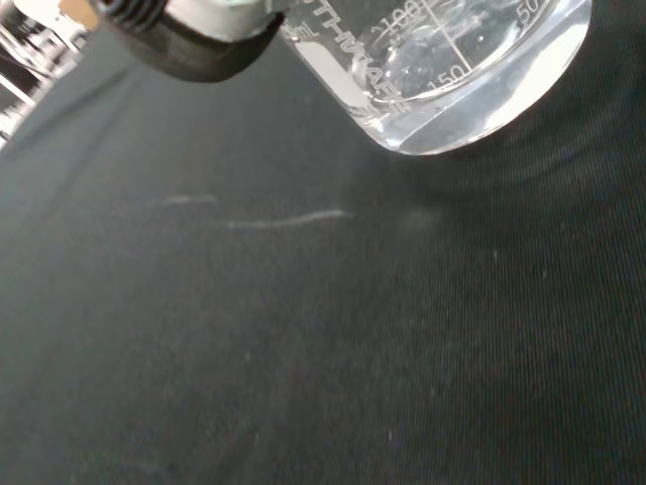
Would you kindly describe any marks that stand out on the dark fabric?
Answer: The dark fabric has faint, pale streaks on it.
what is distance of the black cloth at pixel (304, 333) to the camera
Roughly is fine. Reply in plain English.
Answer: The black cloth at pixel (304, 333) has a depth from the camera of 0.16 metres.
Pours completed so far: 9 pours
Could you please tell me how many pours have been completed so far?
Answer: So far, 9 pours have been completed.
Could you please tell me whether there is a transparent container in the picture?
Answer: Yes, there is a transparent container in the picture.
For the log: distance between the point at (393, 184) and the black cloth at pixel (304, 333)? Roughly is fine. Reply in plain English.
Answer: distance from the point at (393, 184) to the black cloth at pixel (304, 333) is roughly 0.05 metres
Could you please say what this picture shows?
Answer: The picture shows a clear glass vessel with printed white markings near the top, beside a dark gripper part, over a dark cloth-covered surface.
